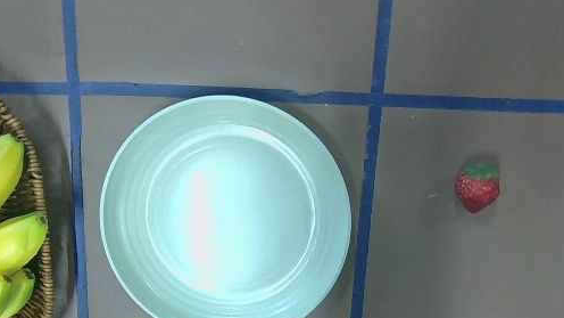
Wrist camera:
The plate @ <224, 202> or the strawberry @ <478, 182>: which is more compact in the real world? the strawberry
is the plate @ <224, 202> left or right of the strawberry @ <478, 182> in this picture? left
